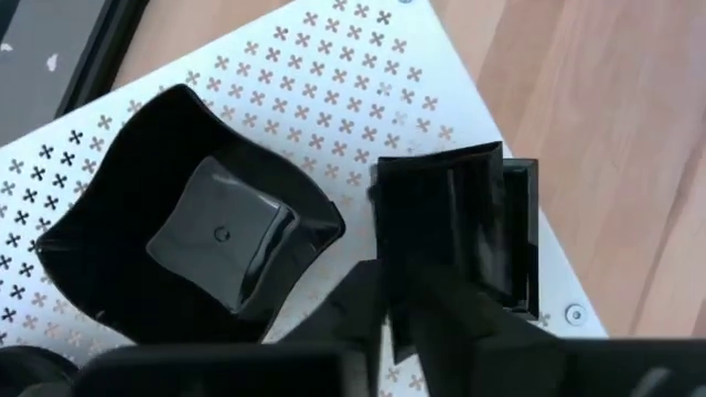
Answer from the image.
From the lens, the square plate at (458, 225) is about 14.5cm away.
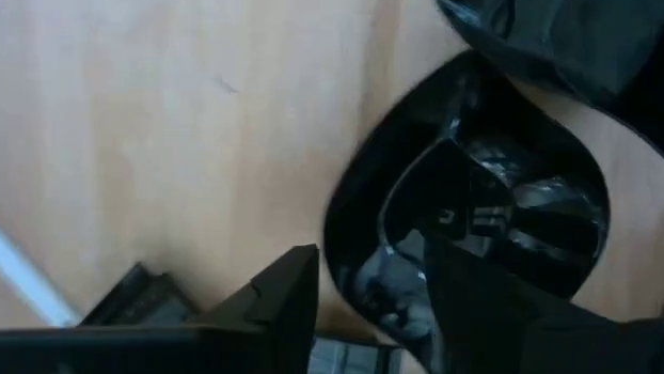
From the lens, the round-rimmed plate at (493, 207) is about 12.4cm away.
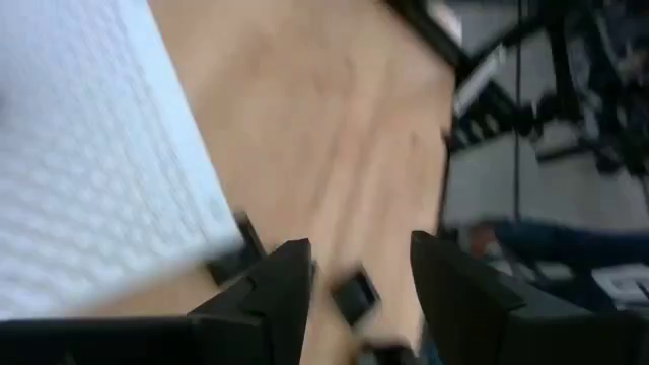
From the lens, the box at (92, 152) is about 19.6cm away.
